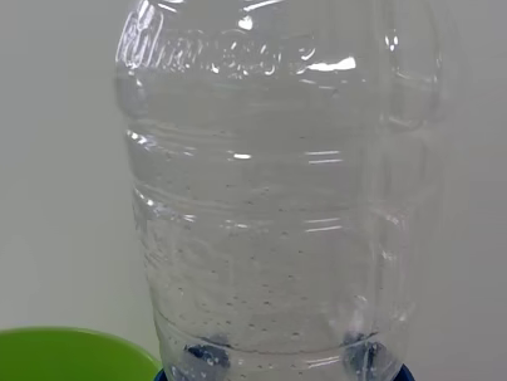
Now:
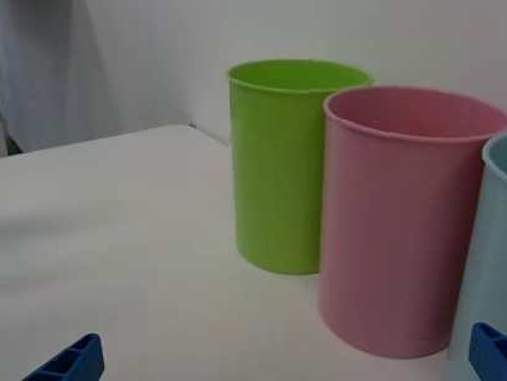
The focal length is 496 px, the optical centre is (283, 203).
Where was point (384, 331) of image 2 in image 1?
out of view
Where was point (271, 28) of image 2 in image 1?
[49, 236]
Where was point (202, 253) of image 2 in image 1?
out of view
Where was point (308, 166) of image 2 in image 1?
out of view
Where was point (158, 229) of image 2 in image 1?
out of view
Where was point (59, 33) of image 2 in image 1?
out of view
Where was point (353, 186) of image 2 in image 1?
out of view
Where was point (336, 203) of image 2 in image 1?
out of view
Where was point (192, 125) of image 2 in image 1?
out of view
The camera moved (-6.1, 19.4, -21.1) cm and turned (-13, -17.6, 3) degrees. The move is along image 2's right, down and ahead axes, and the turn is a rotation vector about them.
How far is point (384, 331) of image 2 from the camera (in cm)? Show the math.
Match in image 1: out of view, so can't triangulate
Depth by eye ≈ 45.8 cm
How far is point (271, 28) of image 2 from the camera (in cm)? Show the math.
Match in image 1: (49, 236)
Lens distortion: small
With the camera's turn undone = (49, 236) rotated by (13, 17.6, -3) degrees = (215, 131)
Shift in y = 131 - 28 = 103 px
Pixels from centre = 131 - 203 = -72 px
Depth = (focal length × move down - pixels from centre × move ahead) / shift = (496 × 19.4 - (-72) × (-21.1)) / 103 = (9622.4 - 1519.2) / 103 = 8103.2 / 103 = 78.7 cm
